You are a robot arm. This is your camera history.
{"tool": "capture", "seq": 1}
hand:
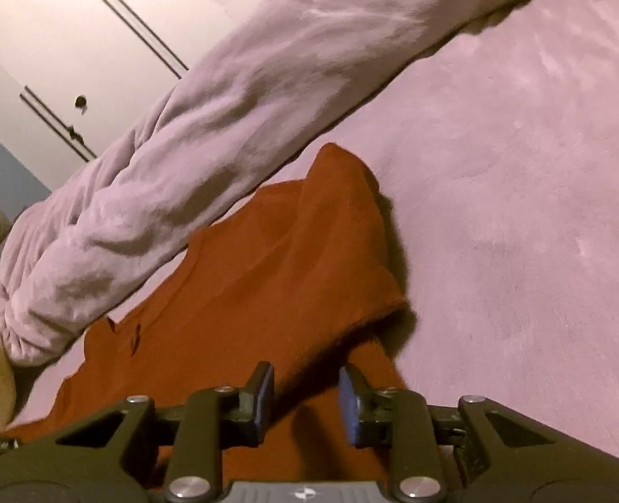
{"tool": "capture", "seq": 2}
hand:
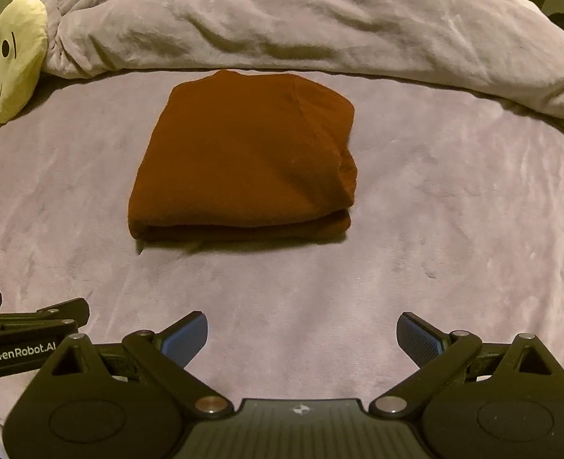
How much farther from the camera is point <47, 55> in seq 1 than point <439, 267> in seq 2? 55.3 in
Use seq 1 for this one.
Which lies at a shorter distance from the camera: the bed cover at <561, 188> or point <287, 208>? The bed cover at <561, 188>
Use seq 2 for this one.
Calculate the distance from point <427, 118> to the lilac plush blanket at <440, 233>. 7.4 in
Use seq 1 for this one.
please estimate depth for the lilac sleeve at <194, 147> 18.0 in
